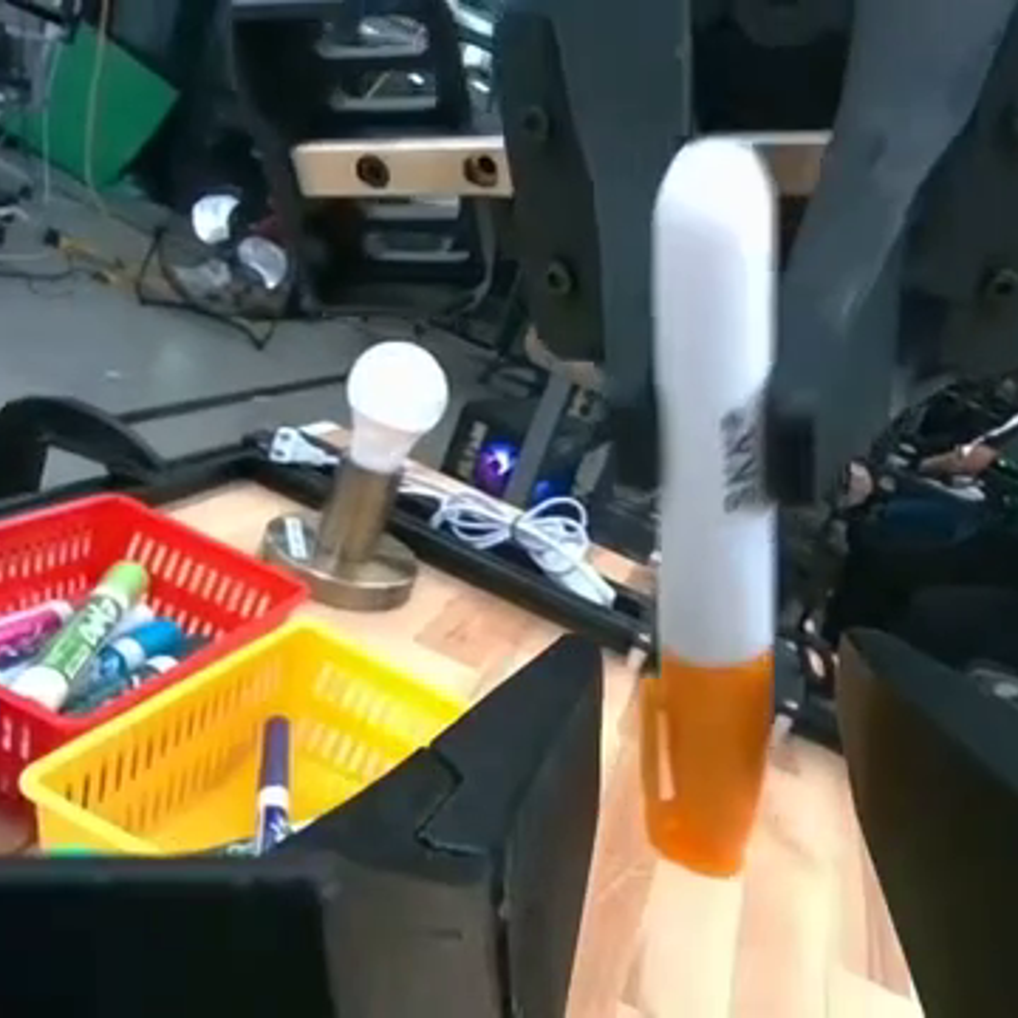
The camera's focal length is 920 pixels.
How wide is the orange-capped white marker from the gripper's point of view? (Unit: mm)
11 millimetres
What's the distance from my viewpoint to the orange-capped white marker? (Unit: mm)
80 millimetres
